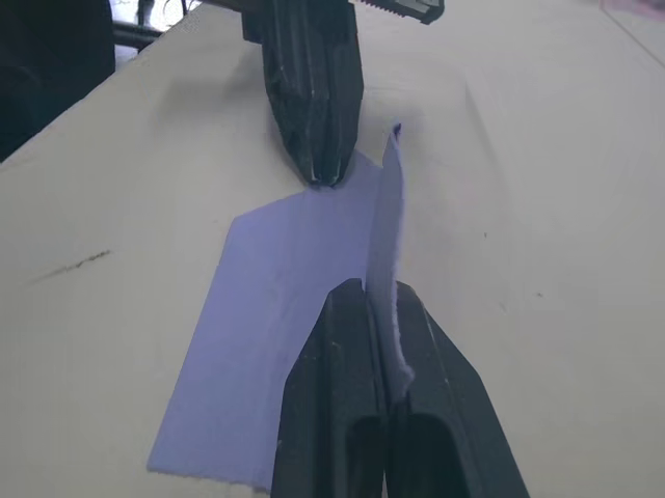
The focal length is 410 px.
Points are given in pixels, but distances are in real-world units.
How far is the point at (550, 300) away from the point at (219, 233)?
11.7 centimetres

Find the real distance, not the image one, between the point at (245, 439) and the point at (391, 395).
4.5 centimetres

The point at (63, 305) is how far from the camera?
10.1 centimetres

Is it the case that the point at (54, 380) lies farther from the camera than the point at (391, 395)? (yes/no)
yes

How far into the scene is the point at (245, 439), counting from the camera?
9.0 centimetres

